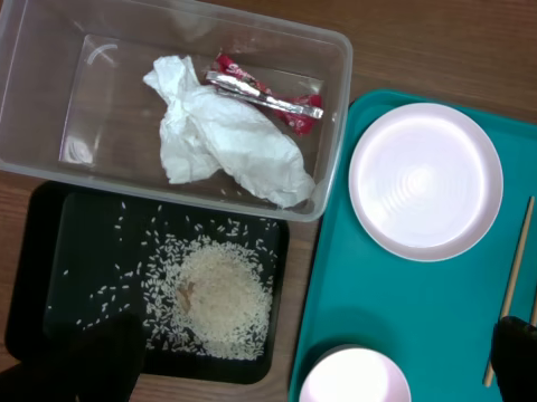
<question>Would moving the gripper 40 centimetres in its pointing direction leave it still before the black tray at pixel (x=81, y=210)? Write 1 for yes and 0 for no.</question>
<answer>0</answer>
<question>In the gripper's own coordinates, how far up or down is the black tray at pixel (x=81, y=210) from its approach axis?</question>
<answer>11.6 centimetres down.</answer>
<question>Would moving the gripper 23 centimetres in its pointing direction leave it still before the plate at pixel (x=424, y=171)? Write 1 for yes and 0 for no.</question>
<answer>1</answer>
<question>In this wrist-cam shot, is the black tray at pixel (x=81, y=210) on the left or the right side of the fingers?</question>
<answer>Left.</answer>
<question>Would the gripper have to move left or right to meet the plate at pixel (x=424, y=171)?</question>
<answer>Right.</answer>
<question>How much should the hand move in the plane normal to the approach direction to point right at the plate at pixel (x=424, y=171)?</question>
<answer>12.6 centimetres right, then 9.0 centimetres down.</answer>
